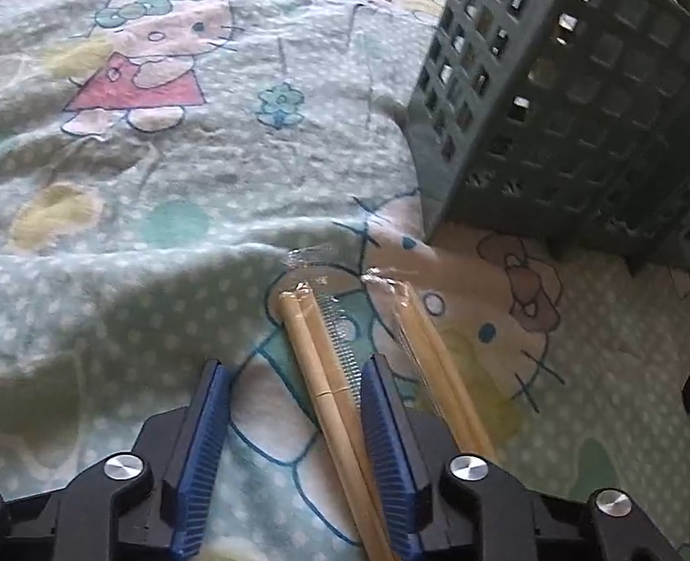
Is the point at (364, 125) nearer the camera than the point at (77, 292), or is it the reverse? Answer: The point at (77, 292), I think.
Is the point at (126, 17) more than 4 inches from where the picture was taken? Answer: Yes.
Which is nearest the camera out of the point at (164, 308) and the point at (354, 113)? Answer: Should be the point at (164, 308).
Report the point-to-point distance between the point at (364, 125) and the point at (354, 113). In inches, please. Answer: Best guess: 0.3 inches.
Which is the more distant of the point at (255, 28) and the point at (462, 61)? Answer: The point at (255, 28).
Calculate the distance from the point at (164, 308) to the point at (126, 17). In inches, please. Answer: Roughly 6.2 inches in a straight line.
